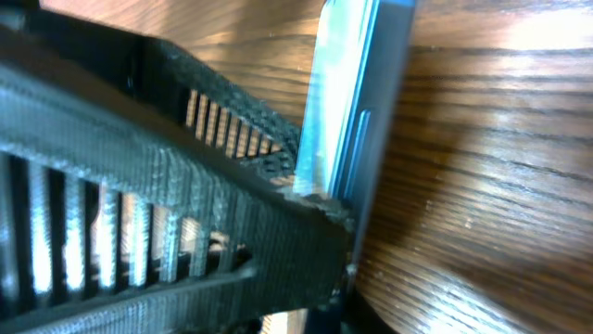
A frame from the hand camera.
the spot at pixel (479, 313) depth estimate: 9 centimeters
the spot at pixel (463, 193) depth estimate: 9 centimeters
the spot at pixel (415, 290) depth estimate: 11 centimeters
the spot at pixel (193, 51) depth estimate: 20 centimeters
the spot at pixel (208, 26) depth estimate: 18 centimeters
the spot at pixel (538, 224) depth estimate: 8 centimeters
